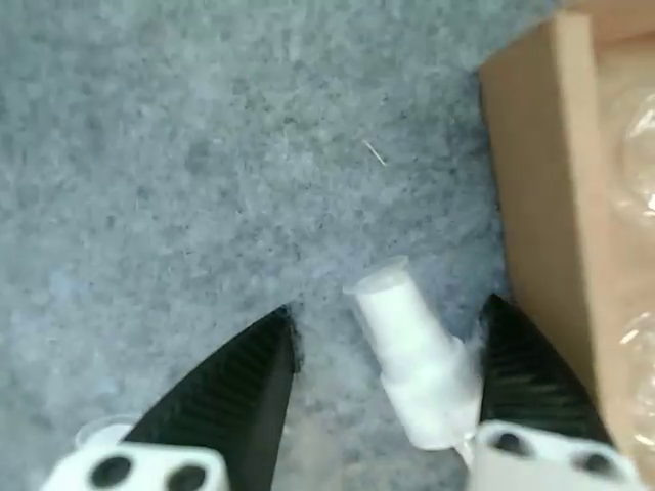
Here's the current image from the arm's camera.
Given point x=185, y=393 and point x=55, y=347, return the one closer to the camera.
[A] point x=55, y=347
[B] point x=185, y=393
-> B
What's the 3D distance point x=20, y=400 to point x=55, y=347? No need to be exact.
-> 2 cm
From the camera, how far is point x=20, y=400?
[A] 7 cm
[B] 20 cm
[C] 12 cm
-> C
